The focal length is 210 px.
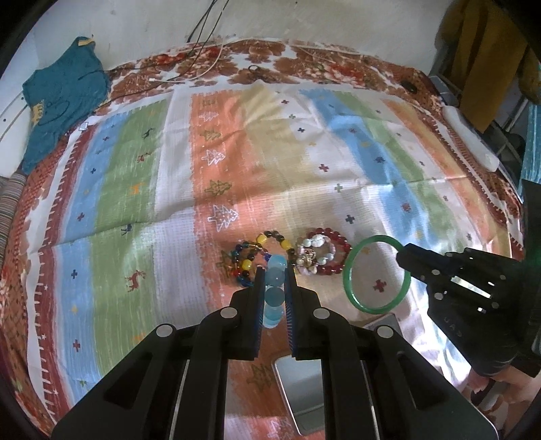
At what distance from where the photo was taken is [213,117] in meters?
0.40

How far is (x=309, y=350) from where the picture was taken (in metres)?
0.06

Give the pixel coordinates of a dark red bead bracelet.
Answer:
[346,248]

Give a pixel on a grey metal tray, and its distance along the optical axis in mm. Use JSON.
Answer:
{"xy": [301, 389], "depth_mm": 182}

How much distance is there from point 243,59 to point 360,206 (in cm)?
66.8

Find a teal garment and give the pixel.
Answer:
[57, 98]

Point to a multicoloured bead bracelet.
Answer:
(249,262)

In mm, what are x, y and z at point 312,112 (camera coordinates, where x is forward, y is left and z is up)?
(460, -95, 276)

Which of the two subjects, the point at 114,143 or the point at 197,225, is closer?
the point at 197,225

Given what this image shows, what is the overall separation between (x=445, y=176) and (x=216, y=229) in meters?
0.61

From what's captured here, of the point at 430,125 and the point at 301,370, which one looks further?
the point at 430,125

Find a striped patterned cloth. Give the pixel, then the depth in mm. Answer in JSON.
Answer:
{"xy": [271, 152], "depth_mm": 367}

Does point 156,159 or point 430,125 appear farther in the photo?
point 430,125

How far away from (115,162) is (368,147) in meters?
0.55

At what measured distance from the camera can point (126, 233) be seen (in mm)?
247

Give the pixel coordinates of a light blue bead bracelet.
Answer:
(275, 293)

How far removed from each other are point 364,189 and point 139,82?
29.87 inches

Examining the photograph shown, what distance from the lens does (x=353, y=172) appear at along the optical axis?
36.9cm

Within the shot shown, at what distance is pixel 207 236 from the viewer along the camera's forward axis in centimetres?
27.4

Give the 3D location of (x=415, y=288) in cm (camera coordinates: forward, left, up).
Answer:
(26.0, -22.1, -10.2)

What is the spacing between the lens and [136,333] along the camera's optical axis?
0.626 feet

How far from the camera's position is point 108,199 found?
0.28 meters

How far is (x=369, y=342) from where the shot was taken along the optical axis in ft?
0.20
